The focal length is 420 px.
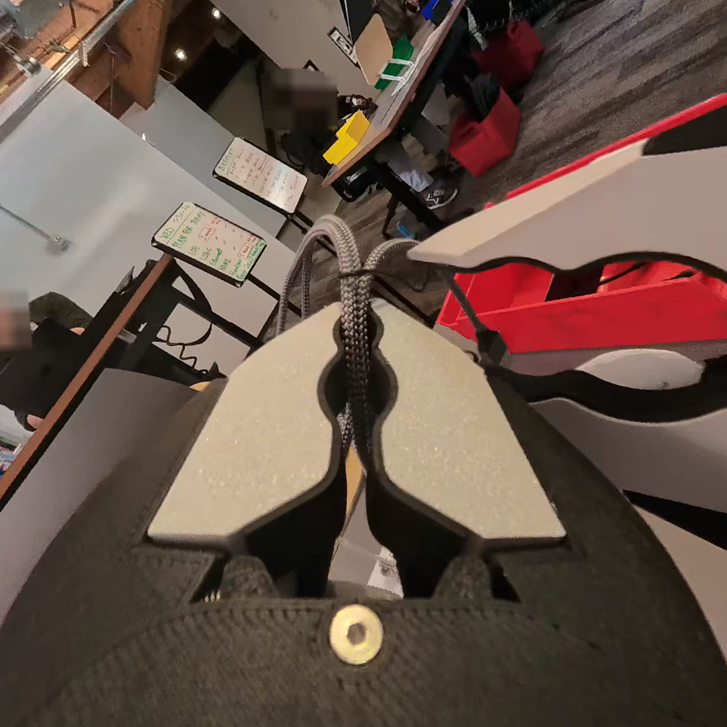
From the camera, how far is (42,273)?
3758 mm

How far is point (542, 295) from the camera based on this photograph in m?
0.572

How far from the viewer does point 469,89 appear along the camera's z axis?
9.129 feet

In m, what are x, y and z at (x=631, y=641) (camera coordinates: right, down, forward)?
(0.033, 0.034, 0.054)

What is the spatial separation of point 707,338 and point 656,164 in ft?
1.274

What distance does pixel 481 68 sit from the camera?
9.678ft

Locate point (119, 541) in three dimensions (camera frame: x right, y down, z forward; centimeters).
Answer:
(-3.6, 2.6, 6.4)

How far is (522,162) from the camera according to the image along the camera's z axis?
231.1 cm

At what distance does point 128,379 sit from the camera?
55.0 centimetres

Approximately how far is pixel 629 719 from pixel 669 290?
1.204 ft

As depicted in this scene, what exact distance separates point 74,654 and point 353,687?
3.4 cm

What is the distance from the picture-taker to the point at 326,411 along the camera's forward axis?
0.282ft

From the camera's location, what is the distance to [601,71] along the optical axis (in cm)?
216.7

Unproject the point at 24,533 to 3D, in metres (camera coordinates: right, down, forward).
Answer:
(-0.383, 0.189, 0.485)

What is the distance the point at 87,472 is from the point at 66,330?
1266mm

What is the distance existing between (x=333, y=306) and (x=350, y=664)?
8.6 cm

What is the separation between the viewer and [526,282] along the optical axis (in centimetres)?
61.3

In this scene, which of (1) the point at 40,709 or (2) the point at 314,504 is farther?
(2) the point at 314,504

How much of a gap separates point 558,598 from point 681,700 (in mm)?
14
